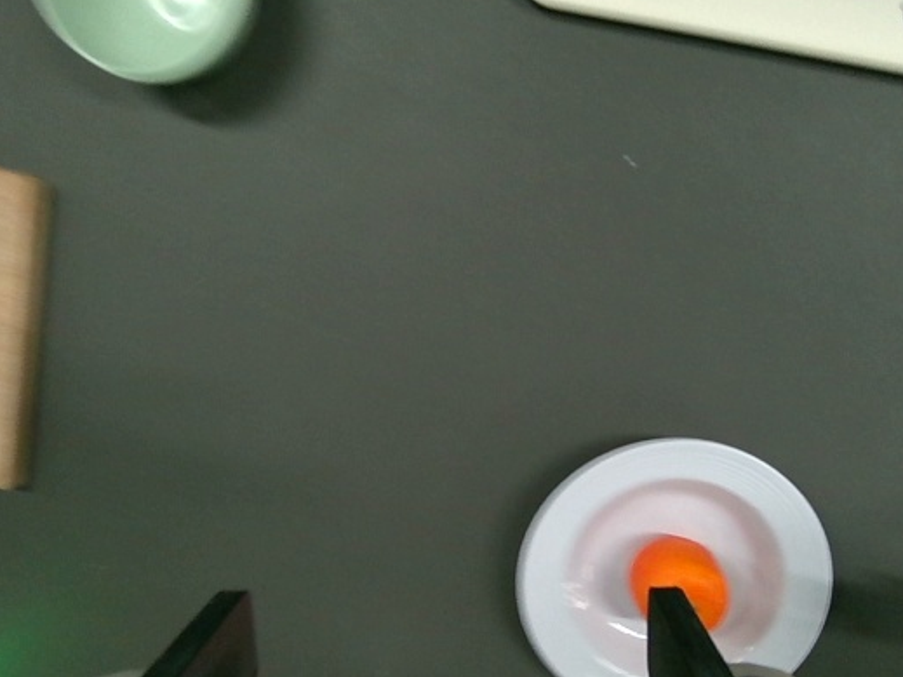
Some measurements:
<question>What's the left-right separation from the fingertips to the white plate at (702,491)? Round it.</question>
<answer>Right by 16 centimetres.</answer>
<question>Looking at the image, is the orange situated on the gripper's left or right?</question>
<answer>Right.</answer>
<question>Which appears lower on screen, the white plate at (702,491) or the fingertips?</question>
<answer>The fingertips.</answer>
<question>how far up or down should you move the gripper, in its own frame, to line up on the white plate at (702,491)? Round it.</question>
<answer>Down by 5 centimetres.</answer>
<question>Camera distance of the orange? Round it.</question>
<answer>47 centimetres.</answer>
